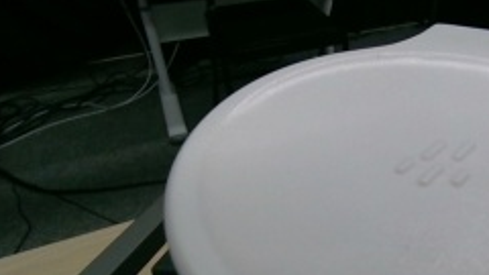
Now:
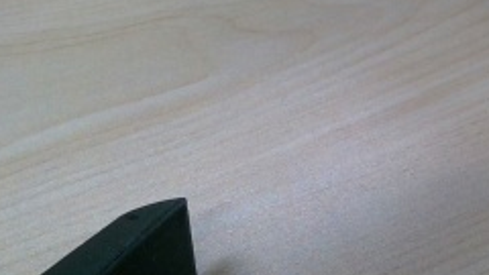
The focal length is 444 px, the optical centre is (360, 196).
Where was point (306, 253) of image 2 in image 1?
out of view
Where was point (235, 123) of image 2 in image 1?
out of view
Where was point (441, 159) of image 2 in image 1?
out of view
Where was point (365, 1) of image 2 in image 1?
out of view
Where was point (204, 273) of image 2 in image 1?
out of view
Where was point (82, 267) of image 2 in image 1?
on the gripper
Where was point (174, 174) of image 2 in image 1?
out of view
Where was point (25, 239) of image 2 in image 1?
out of view
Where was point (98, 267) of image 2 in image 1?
on the gripper
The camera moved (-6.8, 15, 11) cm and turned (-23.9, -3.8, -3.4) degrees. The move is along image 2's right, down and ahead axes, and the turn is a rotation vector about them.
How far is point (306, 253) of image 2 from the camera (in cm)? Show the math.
Match in image 1: out of view, so can't triangulate
Estimated depth ≈ 14.4 cm
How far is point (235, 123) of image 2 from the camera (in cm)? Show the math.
Match in image 1: out of view, so can't triangulate
Estimated depth ≈ 16.7 cm
